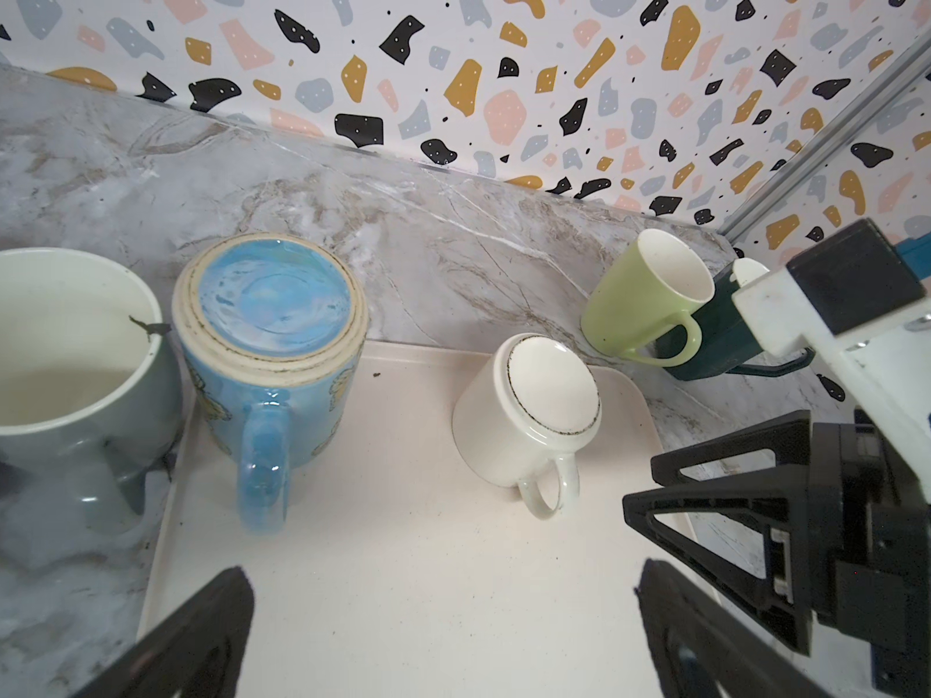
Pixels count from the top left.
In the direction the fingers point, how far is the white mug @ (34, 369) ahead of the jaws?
~11.0 cm

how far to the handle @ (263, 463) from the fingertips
~10.2 cm

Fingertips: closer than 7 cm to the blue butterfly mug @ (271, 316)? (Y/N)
N

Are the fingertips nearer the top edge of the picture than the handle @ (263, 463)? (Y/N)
N

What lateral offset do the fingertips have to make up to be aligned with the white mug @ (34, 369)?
Left 20.6 cm

